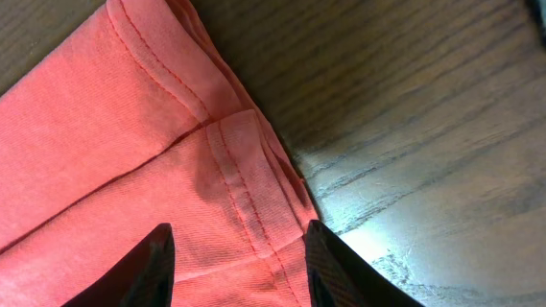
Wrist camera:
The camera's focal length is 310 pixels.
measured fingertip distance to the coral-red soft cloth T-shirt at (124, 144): 0.065 m
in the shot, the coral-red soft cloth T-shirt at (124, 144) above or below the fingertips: above
